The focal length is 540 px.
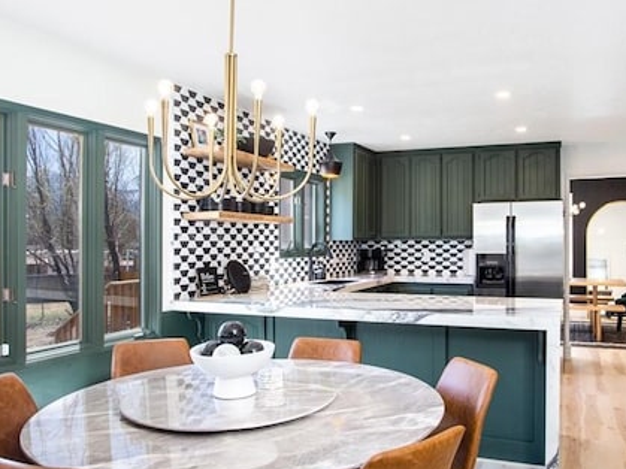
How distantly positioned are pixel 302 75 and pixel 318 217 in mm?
2412

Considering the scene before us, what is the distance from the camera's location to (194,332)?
395 cm

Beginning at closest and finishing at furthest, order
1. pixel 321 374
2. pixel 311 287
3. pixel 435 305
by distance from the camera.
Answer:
pixel 321 374 → pixel 435 305 → pixel 311 287

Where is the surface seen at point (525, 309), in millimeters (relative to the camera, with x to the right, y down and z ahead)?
(1273, 453, 3149)

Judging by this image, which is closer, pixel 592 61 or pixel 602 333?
pixel 592 61

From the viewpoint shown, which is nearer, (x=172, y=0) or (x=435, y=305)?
(x=172, y=0)

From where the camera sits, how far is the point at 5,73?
2781 millimetres

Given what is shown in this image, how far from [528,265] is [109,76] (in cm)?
434

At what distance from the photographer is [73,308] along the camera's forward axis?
3.26 m

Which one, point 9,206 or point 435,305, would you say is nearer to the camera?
point 9,206

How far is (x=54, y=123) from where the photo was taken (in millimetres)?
3085

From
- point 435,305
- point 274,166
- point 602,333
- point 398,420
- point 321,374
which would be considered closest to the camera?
point 398,420

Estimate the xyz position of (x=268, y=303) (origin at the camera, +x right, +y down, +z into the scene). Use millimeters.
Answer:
(-293, 462, 3599)

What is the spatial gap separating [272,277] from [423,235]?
2.21 metres

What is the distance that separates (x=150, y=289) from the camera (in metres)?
3.70

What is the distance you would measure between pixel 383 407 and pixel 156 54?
2415 mm

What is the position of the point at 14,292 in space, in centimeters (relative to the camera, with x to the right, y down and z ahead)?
(-154, 30, 288)

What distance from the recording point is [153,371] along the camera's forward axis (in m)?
2.52

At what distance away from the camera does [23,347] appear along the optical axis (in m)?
2.88

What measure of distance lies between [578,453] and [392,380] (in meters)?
1.87

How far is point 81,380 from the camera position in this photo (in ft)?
10.4

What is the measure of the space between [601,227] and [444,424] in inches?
383

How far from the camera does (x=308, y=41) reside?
9.62 feet
